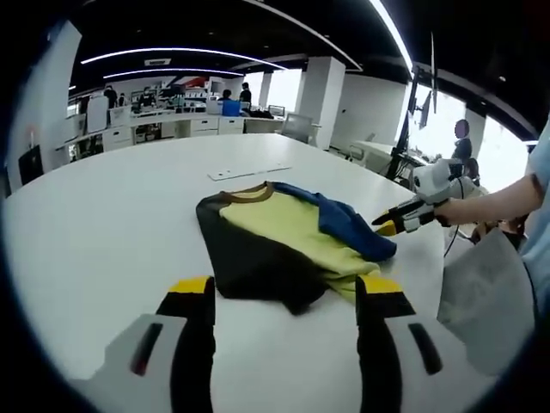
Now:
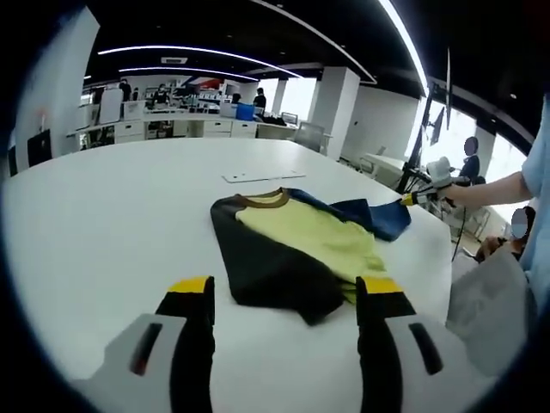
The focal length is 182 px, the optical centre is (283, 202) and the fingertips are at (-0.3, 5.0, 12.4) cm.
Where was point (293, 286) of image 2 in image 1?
[276, 278]
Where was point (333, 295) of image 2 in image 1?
[315, 285]
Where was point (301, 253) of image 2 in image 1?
[283, 245]
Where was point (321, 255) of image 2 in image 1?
[304, 246]
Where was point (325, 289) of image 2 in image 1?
[308, 279]
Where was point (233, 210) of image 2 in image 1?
[217, 207]
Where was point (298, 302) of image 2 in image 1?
[282, 293]
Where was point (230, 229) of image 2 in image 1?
[215, 226]
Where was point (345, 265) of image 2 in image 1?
[328, 255]
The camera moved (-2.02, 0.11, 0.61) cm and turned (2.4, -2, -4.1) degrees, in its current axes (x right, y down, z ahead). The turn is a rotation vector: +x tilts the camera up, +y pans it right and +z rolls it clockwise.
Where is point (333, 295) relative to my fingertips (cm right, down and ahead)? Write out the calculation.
Same point in image 1: (315, 285)
Lens distortion: too large to triangulate
Estimated depth ~ 18.3 cm
Right of the camera ~ 5.7 cm
Down from the camera ~ 10.6 cm
Offset = (right, down, depth) - fingertips = (5.7, 10.6, 18.3) - (-0.3, 5.0, 12.4) = (6.0, 5.6, 5.9) cm
Would closing now pinch that exact spot? no
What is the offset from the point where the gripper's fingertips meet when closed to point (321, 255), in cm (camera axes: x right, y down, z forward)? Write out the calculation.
Same point in image 1: (304, 246)
Lens distortion: too large to triangulate
Estimated depth ~ 25.8 cm
Right of the camera ~ 5.7 cm
Down from the camera ~ 7.8 cm
Offset = (right, down, depth) - fingertips = (5.7, 7.8, 25.8) - (-0.3, 5.0, 12.4) = (6.0, 2.8, 13.4) cm
Would closing now pinch that exact spot? no
